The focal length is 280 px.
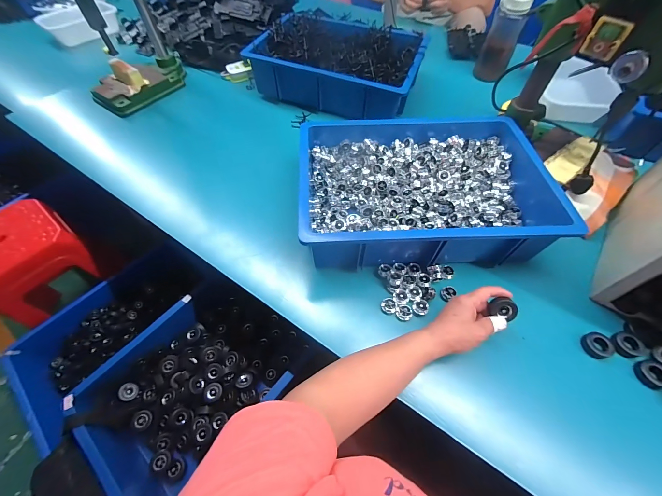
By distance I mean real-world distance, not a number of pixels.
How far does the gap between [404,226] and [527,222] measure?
240mm

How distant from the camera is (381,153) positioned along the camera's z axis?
1.984ft

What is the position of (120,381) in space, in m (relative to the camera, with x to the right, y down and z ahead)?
(-0.468, 0.297, 0.627)

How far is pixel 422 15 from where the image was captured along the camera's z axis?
132.6 cm

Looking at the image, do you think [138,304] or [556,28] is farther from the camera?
[138,304]

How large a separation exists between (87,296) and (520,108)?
1546 millimetres

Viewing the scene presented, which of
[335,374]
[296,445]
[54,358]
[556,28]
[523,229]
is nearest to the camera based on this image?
[296,445]

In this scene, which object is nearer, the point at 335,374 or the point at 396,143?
the point at 335,374

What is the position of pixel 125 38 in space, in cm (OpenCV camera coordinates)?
(-78.3, -79.9, 107.7)

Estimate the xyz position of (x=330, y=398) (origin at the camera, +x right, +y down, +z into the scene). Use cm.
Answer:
(-0.1, 18.8, 35.2)

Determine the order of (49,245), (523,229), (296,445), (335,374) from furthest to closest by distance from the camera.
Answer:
(49,245) > (523,229) > (335,374) > (296,445)

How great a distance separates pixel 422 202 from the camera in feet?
1.803

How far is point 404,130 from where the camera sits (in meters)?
0.620

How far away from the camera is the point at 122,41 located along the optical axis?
1.073m

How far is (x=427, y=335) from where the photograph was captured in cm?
39.8

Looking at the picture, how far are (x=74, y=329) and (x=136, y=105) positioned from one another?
2.935ft

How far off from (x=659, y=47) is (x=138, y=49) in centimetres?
140.4

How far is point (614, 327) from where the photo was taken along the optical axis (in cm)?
46.3

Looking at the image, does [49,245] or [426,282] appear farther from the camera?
[49,245]

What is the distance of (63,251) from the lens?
0.937m

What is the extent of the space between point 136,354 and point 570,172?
1002 mm

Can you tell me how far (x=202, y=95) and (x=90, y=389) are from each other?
832 mm

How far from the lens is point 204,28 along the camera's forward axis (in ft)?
3.160
